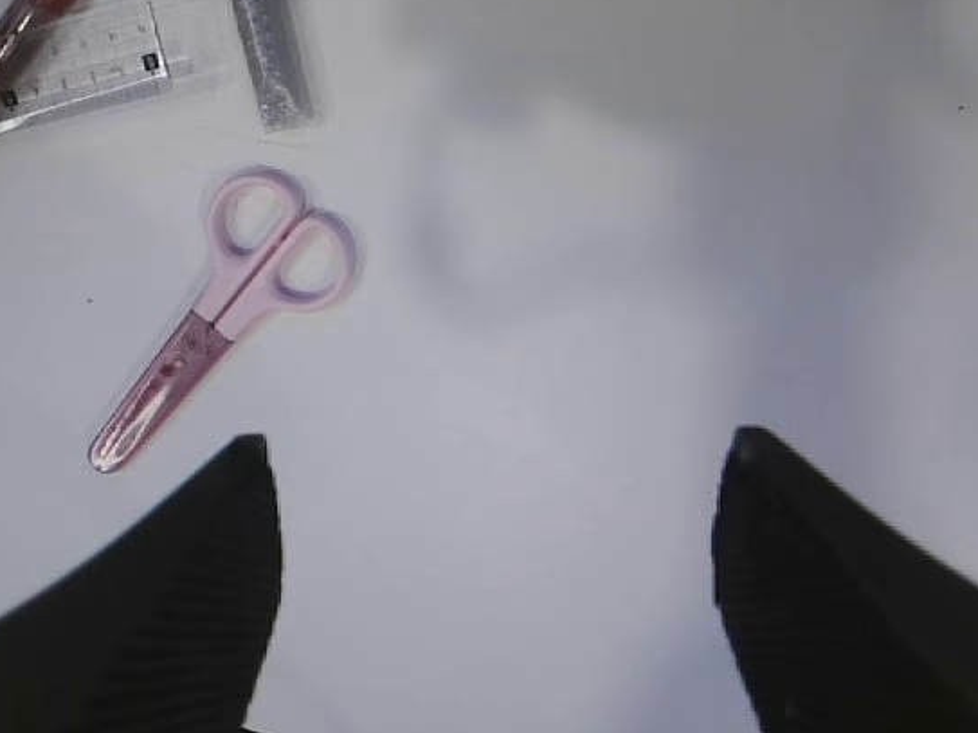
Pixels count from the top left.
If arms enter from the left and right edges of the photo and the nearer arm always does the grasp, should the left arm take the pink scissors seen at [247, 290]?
yes
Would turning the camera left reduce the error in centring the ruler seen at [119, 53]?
yes
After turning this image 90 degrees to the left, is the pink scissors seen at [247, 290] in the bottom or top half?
bottom
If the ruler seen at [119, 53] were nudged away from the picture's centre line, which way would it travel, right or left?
left
